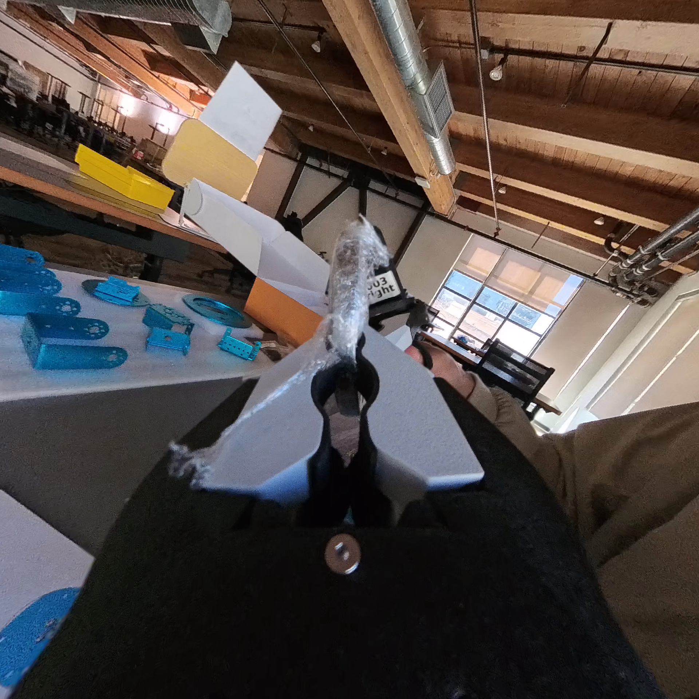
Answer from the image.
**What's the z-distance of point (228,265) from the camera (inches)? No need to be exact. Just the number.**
179

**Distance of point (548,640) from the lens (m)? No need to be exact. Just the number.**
0.04

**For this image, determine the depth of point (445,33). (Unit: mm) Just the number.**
2757

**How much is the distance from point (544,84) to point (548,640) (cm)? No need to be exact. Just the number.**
451

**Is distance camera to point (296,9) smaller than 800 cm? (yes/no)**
yes

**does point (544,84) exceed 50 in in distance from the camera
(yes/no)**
yes

